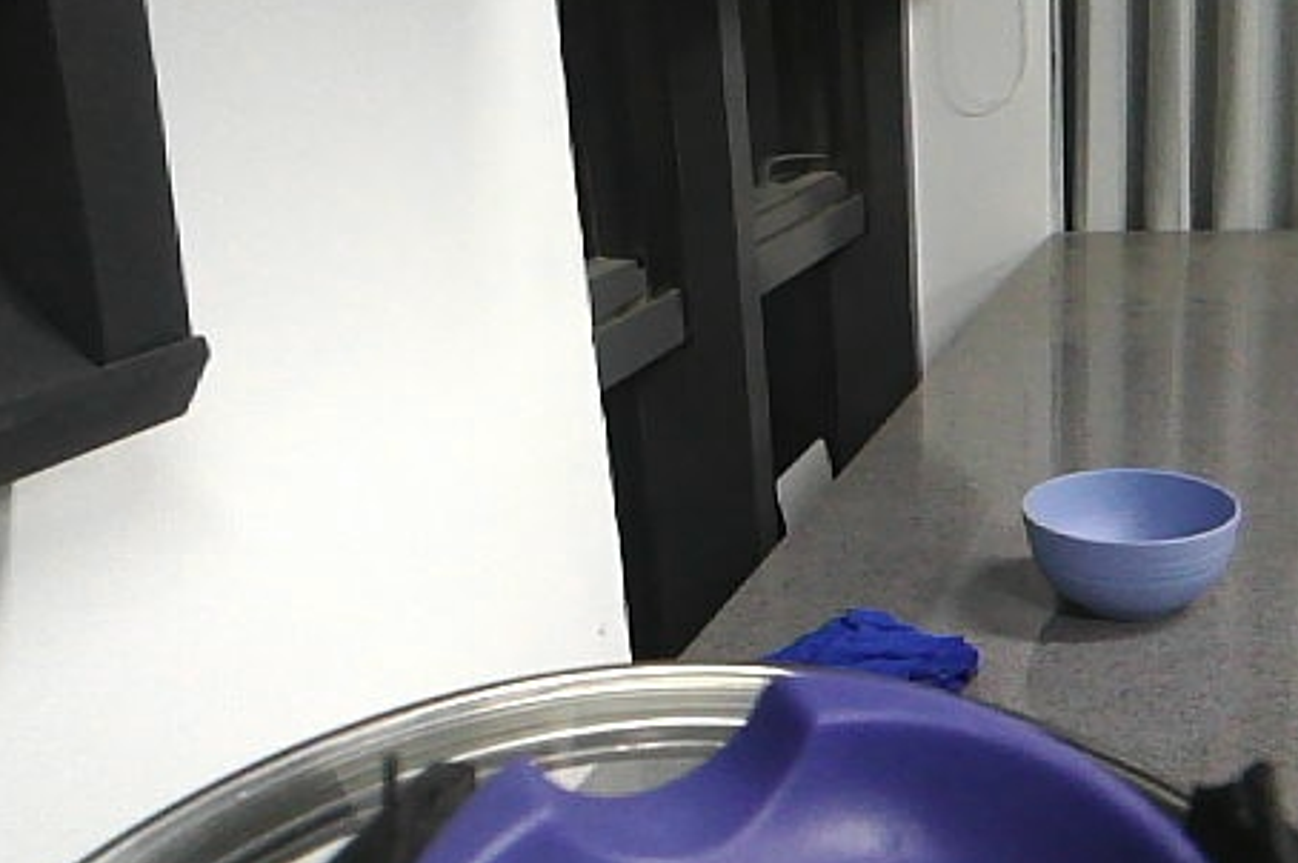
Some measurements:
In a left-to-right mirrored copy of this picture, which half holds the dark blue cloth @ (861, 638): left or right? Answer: left
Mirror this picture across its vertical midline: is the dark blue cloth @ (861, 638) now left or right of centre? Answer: left
